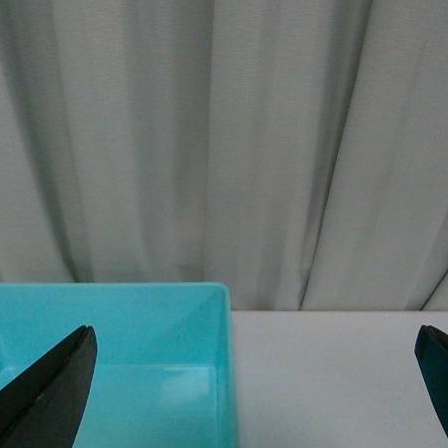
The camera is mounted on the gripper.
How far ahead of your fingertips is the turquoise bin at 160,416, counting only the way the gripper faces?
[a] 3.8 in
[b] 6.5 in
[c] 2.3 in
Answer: [b]
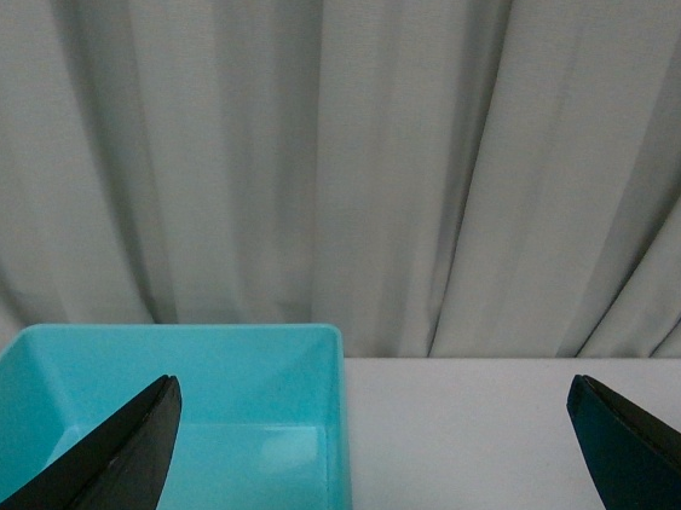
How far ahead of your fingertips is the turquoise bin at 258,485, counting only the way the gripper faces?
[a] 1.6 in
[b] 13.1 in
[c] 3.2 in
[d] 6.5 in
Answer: [d]
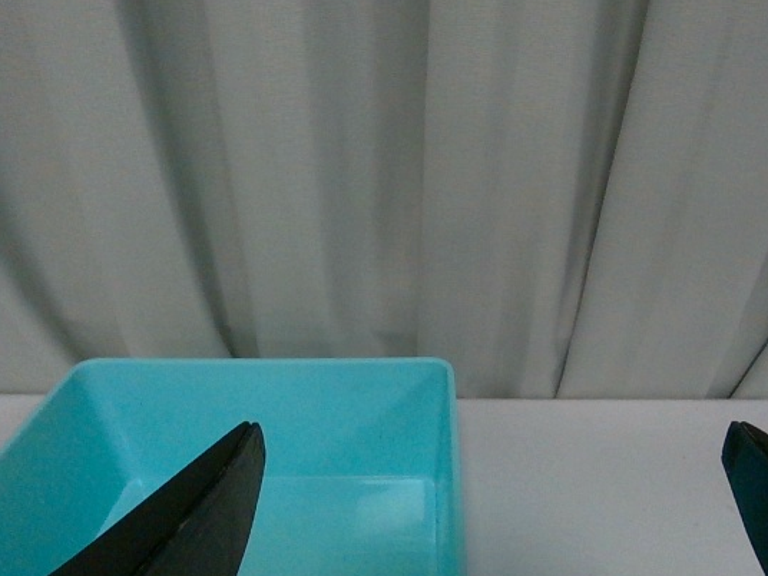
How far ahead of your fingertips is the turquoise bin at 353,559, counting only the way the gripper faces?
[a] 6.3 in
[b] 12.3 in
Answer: [a]
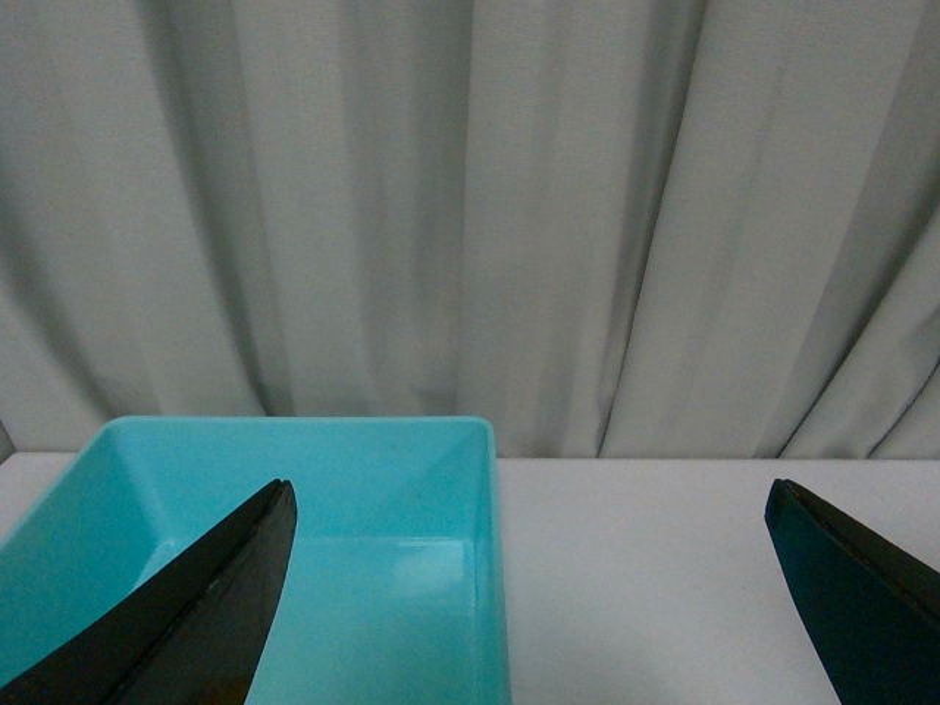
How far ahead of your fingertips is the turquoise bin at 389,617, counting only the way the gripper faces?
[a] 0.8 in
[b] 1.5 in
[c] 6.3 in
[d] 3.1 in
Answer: [c]
